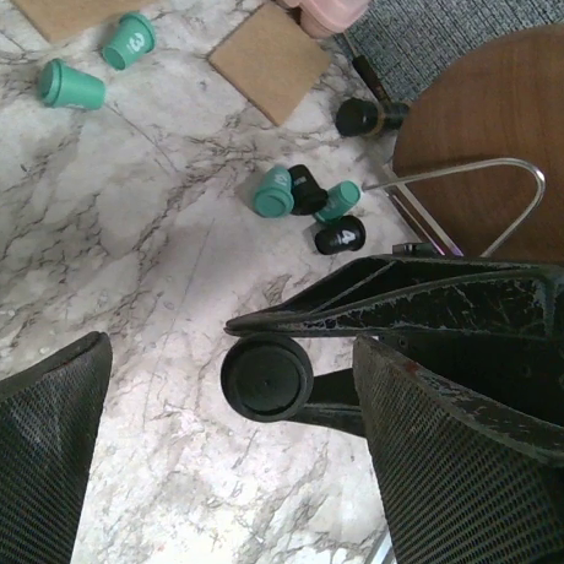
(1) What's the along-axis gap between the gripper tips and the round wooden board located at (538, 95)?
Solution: Around 11.8 inches forward.
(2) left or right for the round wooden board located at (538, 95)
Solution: The answer is right.
